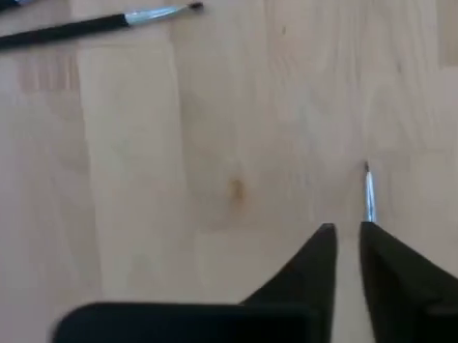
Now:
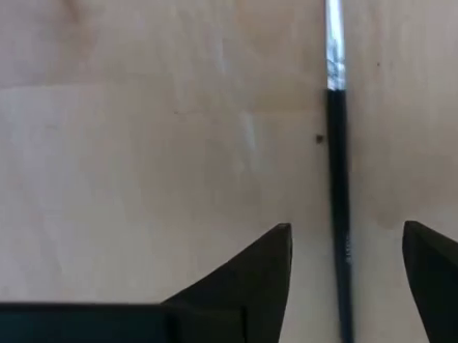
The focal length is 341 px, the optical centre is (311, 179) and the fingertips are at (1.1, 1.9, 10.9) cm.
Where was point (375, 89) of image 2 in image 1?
[392, 222]
